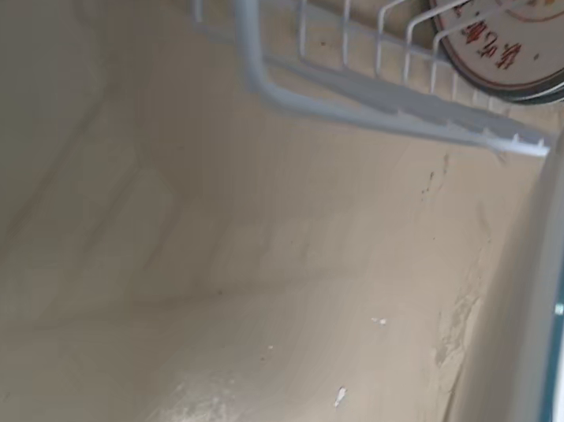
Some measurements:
Query: Please compute the straight-line distance between the surface at x=46, y=318 and the surface at x=445, y=66. (in centimetres) Tell me briefly.
Result: 26.9 cm
Query: I need to know which is nearer the camera, the surface at x=46, y=318 or the surface at x=367, y=285. Tell me briefly.
Result: Pretty sure it's the surface at x=46, y=318.
Query: what depth is the surface at x=329, y=216 at
(in centimetres) Tell me briefly.
Result: I'd say 28.8 cm.
Query: Can you tell if the surface at x=15, y=293 is more than 8 cm away from the camera? (yes/no)
Result: Yes.
Query: How much farther away does the surface at x=445, y=66 sit than the surface at x=144, y=229? (in centimetres) Tell me briefly.
Result: 12.8 cm, approximately.
Query: I'd like the distance from the camera to the surface at x=139, y=135. (in centimetres) Tell me briefly.
Result: About 22.7 cm.
Query: Between the surface at x=144, y=229 and the surface at x=367, y=285, what's the distance? (in centimetres) Tell me briefly.
Result: I'd say 13.3 cm.
